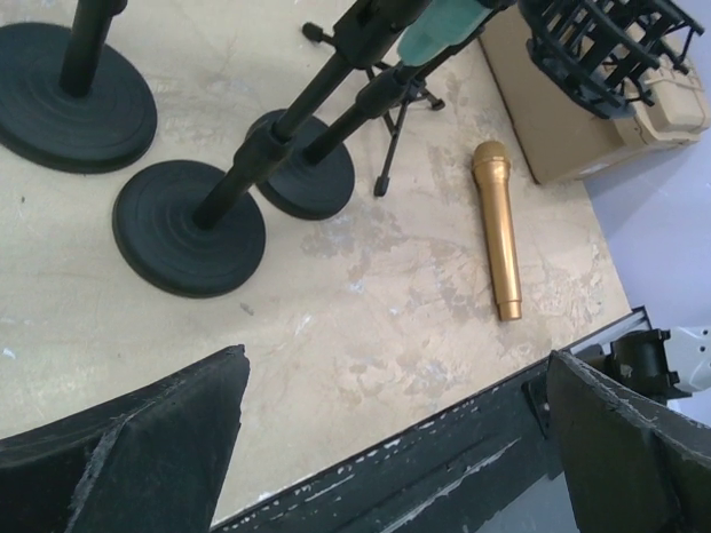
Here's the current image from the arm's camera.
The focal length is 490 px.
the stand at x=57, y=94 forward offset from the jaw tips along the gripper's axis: 23.1 cm.
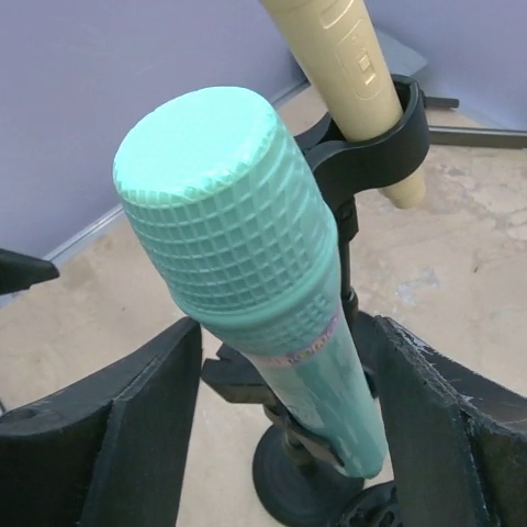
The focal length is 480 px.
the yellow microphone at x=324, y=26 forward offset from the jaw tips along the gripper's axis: 10.4 cm.
